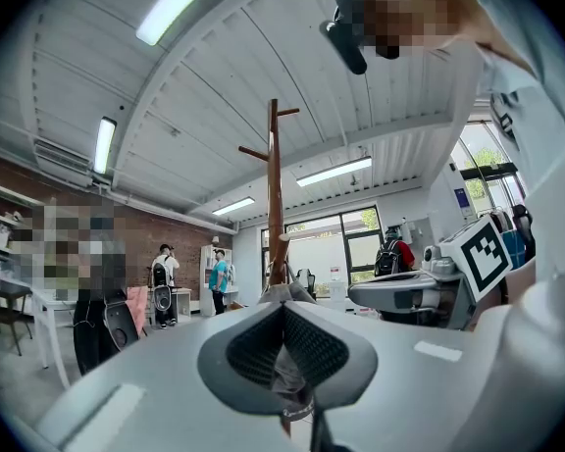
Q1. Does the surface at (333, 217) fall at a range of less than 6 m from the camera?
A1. Yes

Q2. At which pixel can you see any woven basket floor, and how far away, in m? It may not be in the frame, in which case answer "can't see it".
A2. can't see it

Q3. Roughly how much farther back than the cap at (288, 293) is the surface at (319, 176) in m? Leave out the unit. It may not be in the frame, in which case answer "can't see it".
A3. 2.02

